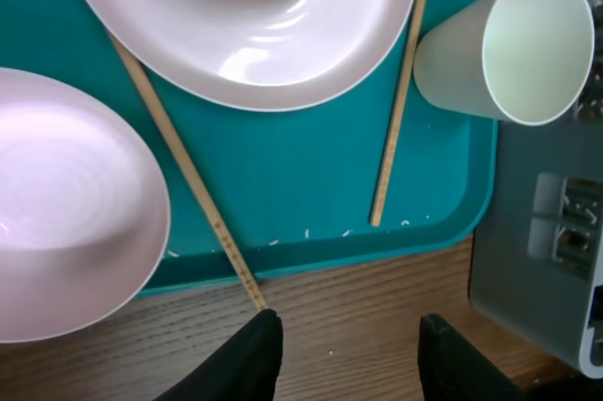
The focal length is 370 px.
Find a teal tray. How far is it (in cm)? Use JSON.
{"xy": [289, 164], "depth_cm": 24.0}
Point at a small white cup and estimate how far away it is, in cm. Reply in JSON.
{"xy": [502, 63], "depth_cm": 21.9}
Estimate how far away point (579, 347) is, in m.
0.233
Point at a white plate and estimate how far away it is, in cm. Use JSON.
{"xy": [266, 52], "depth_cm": 21.6}
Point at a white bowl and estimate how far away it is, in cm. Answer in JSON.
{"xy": [80, 198], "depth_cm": 19.7}
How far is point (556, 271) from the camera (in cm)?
24.5
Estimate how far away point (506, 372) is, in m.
0.362
